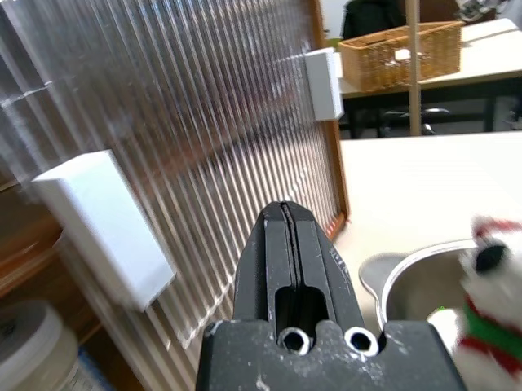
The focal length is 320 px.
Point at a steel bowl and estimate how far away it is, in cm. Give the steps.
Location: (418, 284)
Edge pixels: (415, 251), (428, 316)
Size in the image = √((428 - 415)² + (316 - 251)²) = 66 px
Physical size ≈ 4.7 cm
Depth = focal length × physical size / size in the image = 320 × 4.7 / 66 = 22.8 cm
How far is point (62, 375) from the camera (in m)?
0.12
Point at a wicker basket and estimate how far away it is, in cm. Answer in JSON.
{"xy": [376, 59], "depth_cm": 91.6}
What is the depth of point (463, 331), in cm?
17.0
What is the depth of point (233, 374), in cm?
4.9
